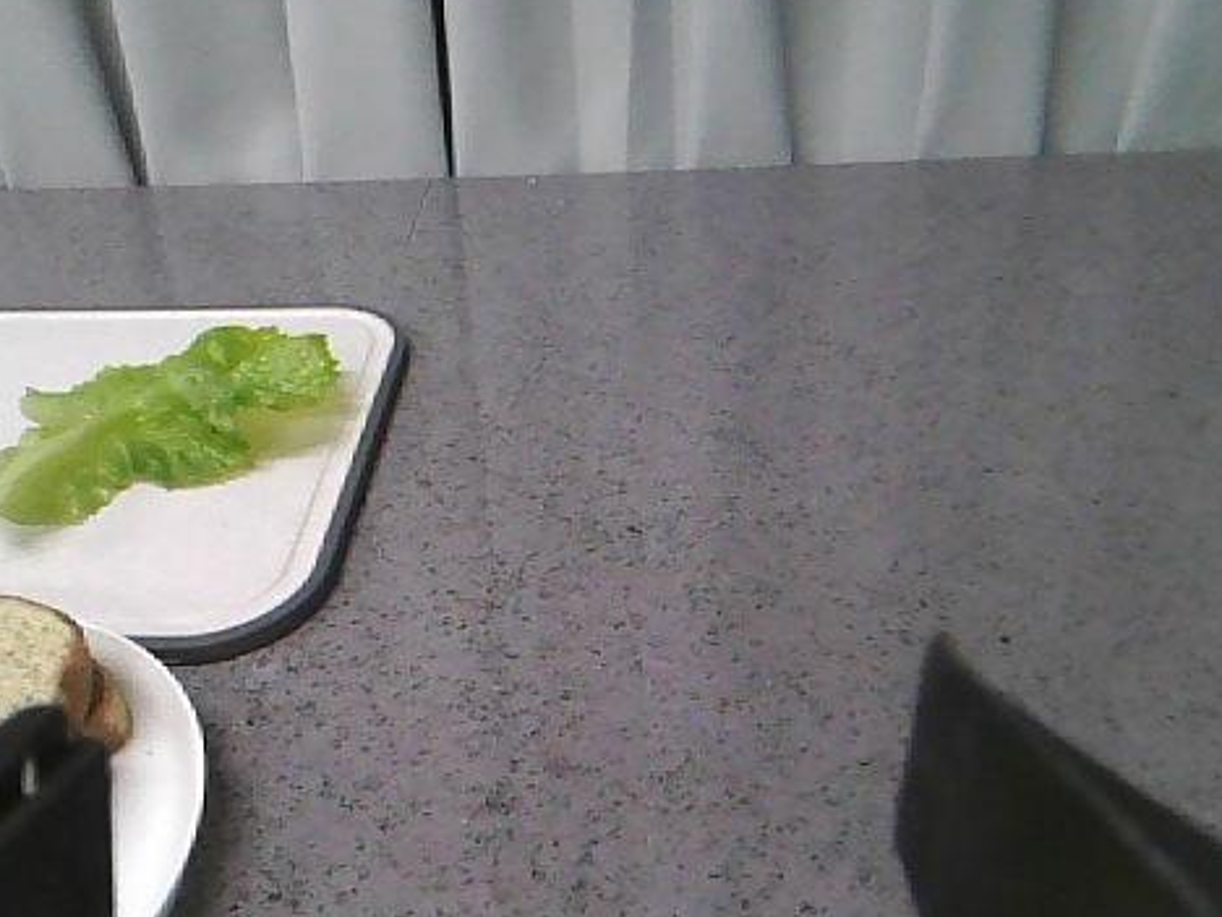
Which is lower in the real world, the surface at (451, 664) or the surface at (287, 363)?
The surface at (451, 664)

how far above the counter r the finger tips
Approx. 0.189 m

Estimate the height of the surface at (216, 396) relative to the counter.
Approx. 0.028 m

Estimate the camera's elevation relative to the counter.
Approx. 0.277 m

